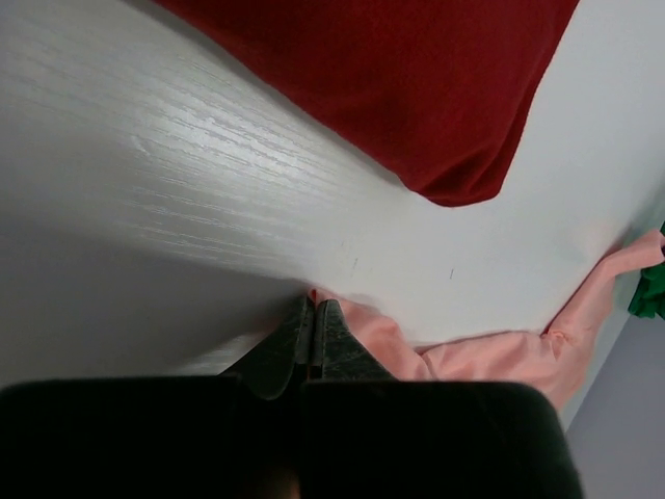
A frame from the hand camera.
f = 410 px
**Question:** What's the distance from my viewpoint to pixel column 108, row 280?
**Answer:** About 3.8 inches.

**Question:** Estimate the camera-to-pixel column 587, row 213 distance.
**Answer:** I'd say 13.7 inches.

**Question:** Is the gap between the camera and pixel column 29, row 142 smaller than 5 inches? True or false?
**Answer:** True.

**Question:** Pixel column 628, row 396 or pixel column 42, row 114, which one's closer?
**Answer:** Pixel column 42, row 114, it seems.

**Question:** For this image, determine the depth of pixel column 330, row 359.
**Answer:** It's about 3.4 inches away.

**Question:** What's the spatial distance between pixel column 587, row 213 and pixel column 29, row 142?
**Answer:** Estimated: 15.2 inches.

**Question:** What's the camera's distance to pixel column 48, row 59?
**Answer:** I'd estimate 2.9 inches.

